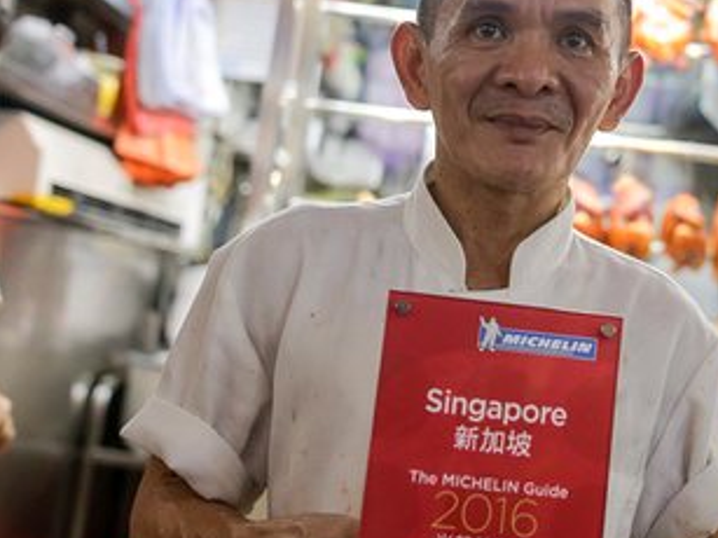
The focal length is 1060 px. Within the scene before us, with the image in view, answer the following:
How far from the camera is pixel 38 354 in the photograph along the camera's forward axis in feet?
12.4

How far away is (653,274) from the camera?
4.34 feet

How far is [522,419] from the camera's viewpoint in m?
0.98

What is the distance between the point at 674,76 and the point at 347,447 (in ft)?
11.9

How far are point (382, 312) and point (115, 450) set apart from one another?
3181 mm

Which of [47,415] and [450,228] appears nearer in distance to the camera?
[450,228]

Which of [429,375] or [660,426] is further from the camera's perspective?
[660,426]

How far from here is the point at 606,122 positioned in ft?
4.35

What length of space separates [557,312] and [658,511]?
0.40 meters

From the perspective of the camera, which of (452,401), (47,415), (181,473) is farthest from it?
(47,415)

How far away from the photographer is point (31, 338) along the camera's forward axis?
370 cm

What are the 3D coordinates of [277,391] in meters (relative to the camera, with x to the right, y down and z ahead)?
(-0.09, 0.14, 1.26)

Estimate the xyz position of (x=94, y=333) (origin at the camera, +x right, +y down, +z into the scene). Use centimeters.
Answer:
(-103, 25, 430)

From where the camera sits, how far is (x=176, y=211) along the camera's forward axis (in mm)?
5307

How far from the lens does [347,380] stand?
4.02 feet

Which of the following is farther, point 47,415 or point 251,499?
point 47,415

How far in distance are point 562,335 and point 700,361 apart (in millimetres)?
362

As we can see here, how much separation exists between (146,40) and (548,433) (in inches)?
152

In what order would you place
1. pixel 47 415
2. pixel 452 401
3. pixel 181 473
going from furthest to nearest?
pixel 47 415
pixel 181 473
pixel 452 401

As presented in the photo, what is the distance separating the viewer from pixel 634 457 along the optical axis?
4.05 feet

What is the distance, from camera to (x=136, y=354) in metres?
4.59

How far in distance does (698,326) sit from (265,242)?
1.78 feet

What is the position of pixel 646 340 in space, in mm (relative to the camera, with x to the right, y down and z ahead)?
(344, 86, 1255)
